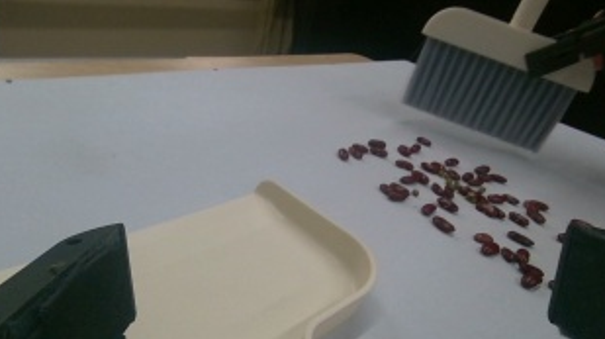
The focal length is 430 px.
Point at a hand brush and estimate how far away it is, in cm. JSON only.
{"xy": [472, 87], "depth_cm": 41.2}
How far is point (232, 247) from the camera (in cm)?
22.1
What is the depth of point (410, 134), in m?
0.42
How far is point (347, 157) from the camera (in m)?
0.34
